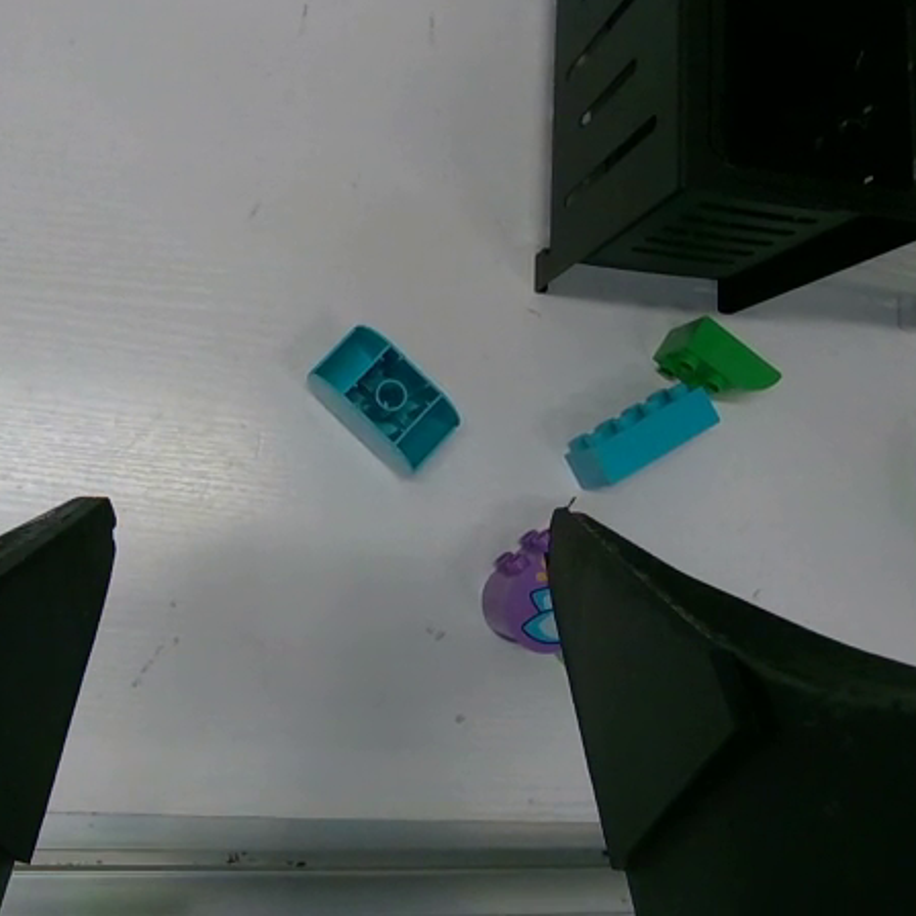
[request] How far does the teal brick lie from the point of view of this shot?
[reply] 34.9 centimeters
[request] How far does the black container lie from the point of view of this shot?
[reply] 34.4 centimeters
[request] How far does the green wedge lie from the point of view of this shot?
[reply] 37.3 centimeters
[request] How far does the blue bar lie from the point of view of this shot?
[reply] 36.2 centimeters
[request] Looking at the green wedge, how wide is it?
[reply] 2.8 centimeters
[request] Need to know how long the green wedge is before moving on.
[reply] 4.6 centimeters
